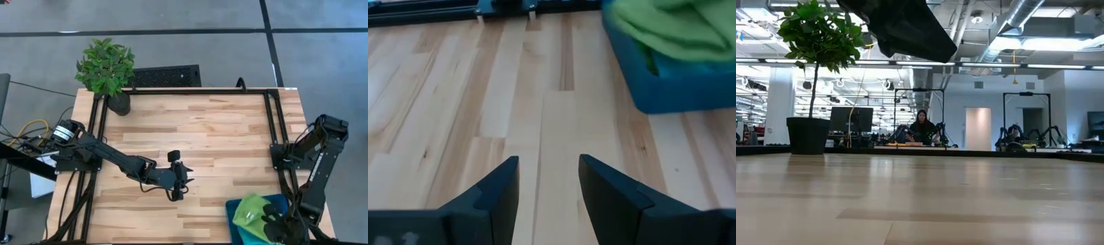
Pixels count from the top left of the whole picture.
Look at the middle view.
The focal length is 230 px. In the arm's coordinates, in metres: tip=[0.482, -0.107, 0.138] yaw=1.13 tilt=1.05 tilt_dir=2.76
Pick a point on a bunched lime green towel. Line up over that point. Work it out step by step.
Bunched lime green towel: pixel (672, 26)
Where the gripper would land: (553, 238)
Error right in the picture ≈ 0.157 m
Error up in the picture ≈ 0.207 m
Picture right, in the arm's axes = (cos(yaw), sin(yaw)) = (cos(1.13), sin(1.13)) = (0.427, 0.904)
Picture up, in the arm's axes = (-sin(yaw), cos(yaw)) = (-0.904, 0.427)
Move = error right × picture right + error up × picture up = 0.157 × (0.427, 0.904) + 0.207 × (-0.904, 0.427) = (-0.120, 0.230) m
Goal = tip + move = (0.482, -0.107) + (-0.120, 0.230) = (0.362, 0.123) m
Length of the move = √((-0.120)² + 0.230²) = 0.259 m
Lined up to begin with (within 0.02 m)? 0.259 ≥ 0.02, so no
